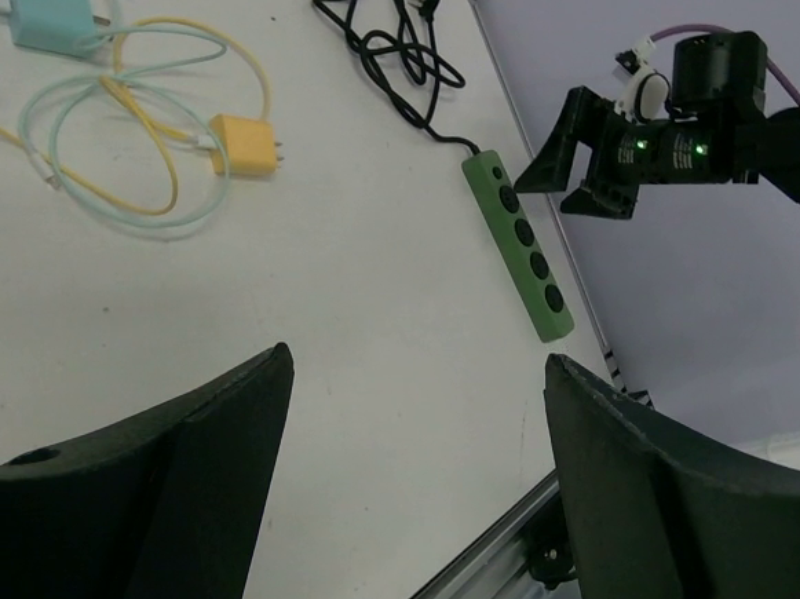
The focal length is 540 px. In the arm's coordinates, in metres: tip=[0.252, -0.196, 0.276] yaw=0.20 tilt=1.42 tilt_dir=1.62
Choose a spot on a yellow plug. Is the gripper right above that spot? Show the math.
Yellow plug: at (249, 145)
Spot straight below the gripper: (120, 470)
Offset right in the picture: about 0.019 m
Offset up in the picture: about 0.247 m
Picture right, in the arm's axes = (cos(yaw), sin(yaw)) = (cos(0.20), sin(0.20)) = (0.980, 0.199)
Picture up, in the arm's axes = (-sin(yaw), cos(yaw)) = (-0.199, 0.980)
Move = offset right * picture right + offset up * picture up = 0.019 * (0.980, 0.199) + 0.247 * (-0.199, 0.980) = (-0.031, 0.246) m
Goal = tip + move = (0.252, -0.196) + (-0.031, 0.246) = (0.221, 0.050) m
Length of the move = sqrt((-0.031)^2 + 0.246^2) = 0.248 m
Lined up (within 0.02 m)? 0.248 >= 0.02, so no
